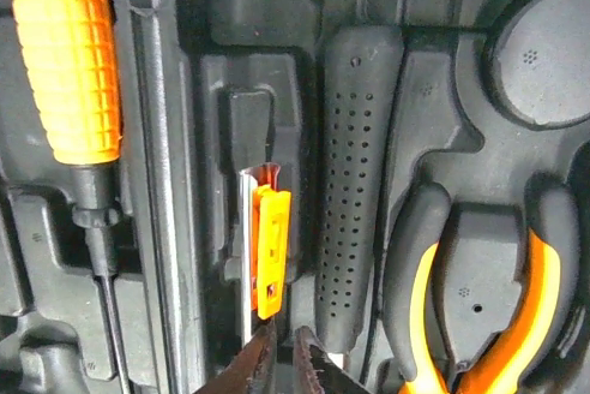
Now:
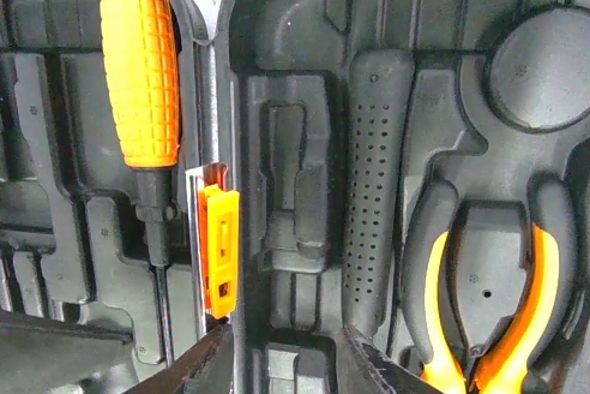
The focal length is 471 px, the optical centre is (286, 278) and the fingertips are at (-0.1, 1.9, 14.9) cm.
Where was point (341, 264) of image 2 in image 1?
[315, 274]
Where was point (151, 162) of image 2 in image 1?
[87, 158]
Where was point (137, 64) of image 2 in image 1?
[61, 37]
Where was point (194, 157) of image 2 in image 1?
[139, 153]
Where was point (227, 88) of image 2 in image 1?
[175, 70]
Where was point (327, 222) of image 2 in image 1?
[300, 229]
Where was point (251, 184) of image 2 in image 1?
[209, 185]
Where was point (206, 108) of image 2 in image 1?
[152, 95]
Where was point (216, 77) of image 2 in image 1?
[162, 56]
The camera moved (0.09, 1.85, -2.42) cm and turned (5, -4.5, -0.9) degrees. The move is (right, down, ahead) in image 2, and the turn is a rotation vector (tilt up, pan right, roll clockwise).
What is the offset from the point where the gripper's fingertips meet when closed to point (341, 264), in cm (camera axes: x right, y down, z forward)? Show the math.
Same point in image 1: (315, 274)
Lens distortion: small
Corrected for the turn = (315, 274) rotated by (-5, 4.5, 0.9) degrees = (352, 316)
Disparity in y = 316 - 264 = 52 px
Pixels from centre = 316 - 278 = 38 px
Depth = (focal length * move down - pixels from centre * move ahead) / disparity = (471 * 1.85 - 38 * (-2.42)) / 52 = (871.35 - (-91.96)) / 52 = 963.31 / 52 = 18.5 cm
Right of the camera = (x - centre x) * depth / focal length = (341 - 286) * 18.5 / 471 = 2.2 cm
Down from the camera = (y - centre y) * depth / focal length = (264 - 278) * 18.5 / 471 = -0.5 cm
From the fingertips = (right, down, depth) - fingertips = (2.2, -0.5, 18.5) - (-0.1, 1.9, 14.9) = (2.3, -2.4, 3.6) cm
Would closing now pinch that exact spot? no
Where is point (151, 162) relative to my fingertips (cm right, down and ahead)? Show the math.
Same point in image 1: (87, 158)
Lens distortion: small
Corrected for the turn = (87, 158) rotated by (-5, 4.5, 0.9) degrees = (134, 201)
Disparity in y = 201 - 162 = 39 px
Pixels from centre = 201 - 278 = -77 px
Depth = (focal length * move down - pixels from centre * move ahead) / disparity = (471 * 1.85 - (-77) * (-2.42)) / 39 = (871.35 - 186.34) / 39 = 685.01 / 39 = 17.6 cm
Right of the camera = (x - centre x) * depth / focal length = (151 - 286) * 17.6 / 471 = -5.0 cm
Down from the camera = (y - centre y) * depth / focal length = (162 - 278) * 17.6 / 471 = -4.3 cm
From the fingertips = (right, down, depth) - fingertips = (-5.0, -4.3, 17.6) - (-0.1, 1.9, 14.9) = (-4.9, -6.2, 2.7) cm
Would closing now pinch that exact spot? no
